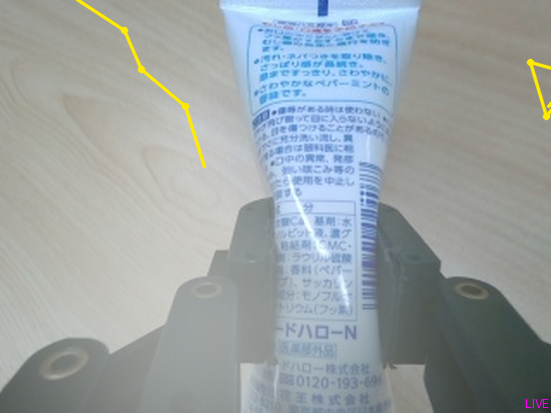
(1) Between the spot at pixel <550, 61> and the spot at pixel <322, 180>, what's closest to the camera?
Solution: spot at pixel <322, 180>
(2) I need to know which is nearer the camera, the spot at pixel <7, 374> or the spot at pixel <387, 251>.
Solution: spot at pixel <387, 251>
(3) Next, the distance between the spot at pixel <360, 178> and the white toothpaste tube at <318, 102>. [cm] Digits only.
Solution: 2.2
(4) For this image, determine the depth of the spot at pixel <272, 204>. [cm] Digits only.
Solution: 9.7
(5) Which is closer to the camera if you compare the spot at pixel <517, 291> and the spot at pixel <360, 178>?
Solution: spot at pixel <360, 178>
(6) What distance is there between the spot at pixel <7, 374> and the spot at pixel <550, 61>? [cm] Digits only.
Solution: 25.3
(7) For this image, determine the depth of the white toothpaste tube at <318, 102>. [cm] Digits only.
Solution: 9.3
